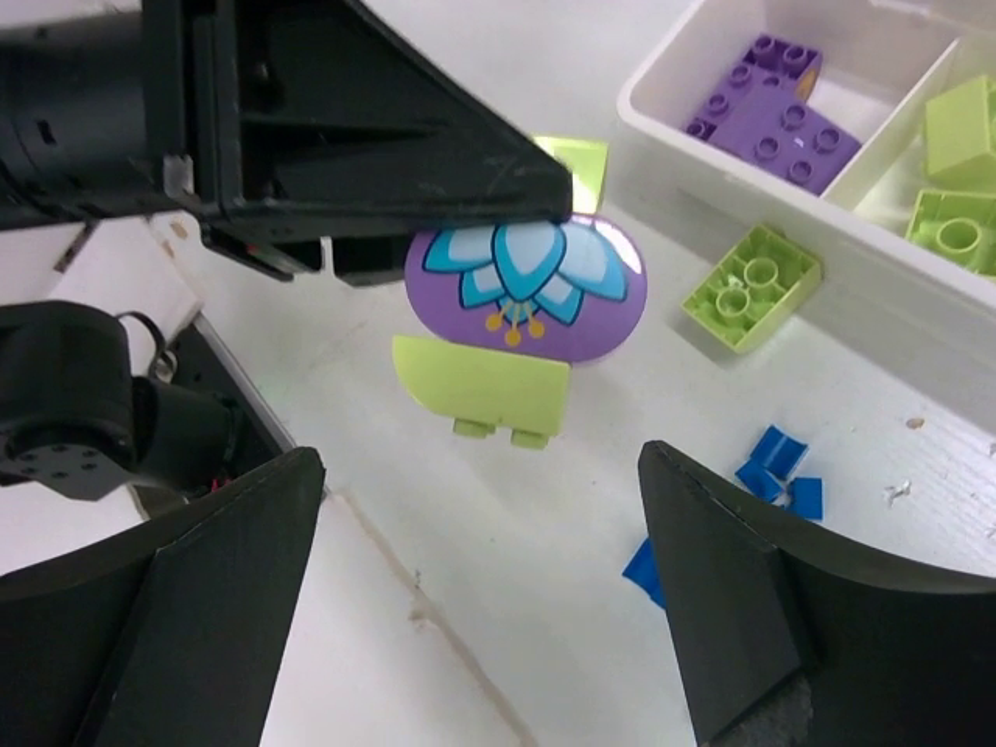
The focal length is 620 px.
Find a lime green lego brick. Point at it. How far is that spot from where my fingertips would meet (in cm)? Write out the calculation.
Where the fingertips would meet: at (479, 457), depth ≈ 14.9 cm
Lime green lego brick: at (763, 280), depth ≈ 25.8 cm
Ahead = object depth - fingertip depth = 25.8 - 14.9 = 10.9 cm
Right of the fingertips ≈ 11.6 cm
Down from the fingertips ≈ -6.0 cm
Straight-line distance = sqrt(ahead^2 + right^2 + down^2) = sqrt(10.9^2 + 11.6^2 + (-6.0)^2) = 17.0 cm
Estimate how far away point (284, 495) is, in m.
0.123
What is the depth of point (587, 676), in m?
0.259
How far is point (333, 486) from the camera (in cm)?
35.2
